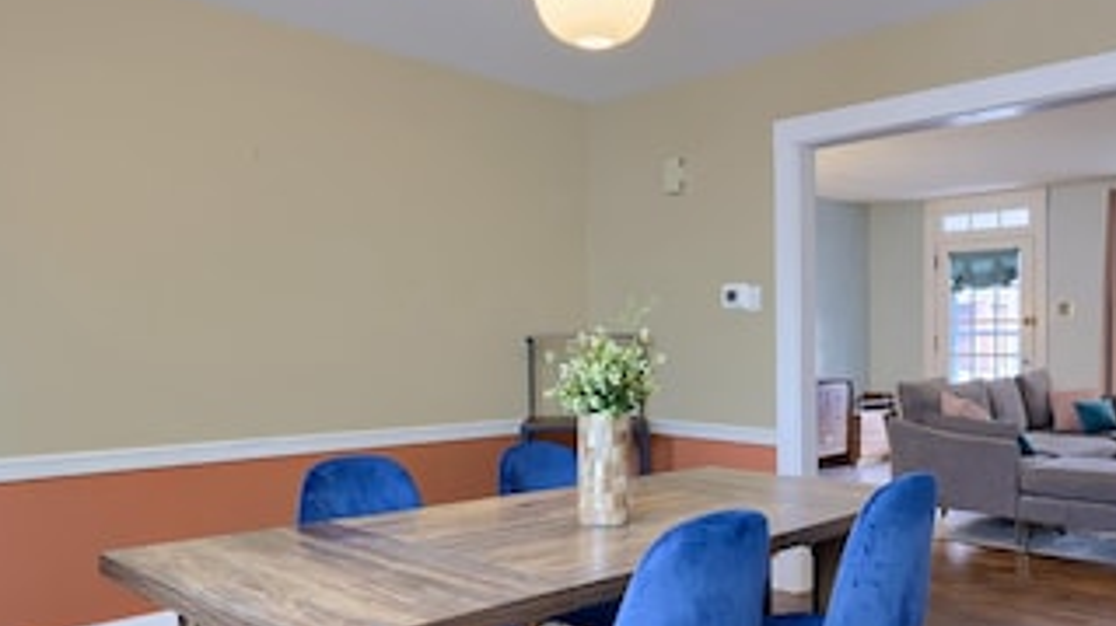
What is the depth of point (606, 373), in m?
2.201
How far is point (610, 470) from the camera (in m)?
2.230
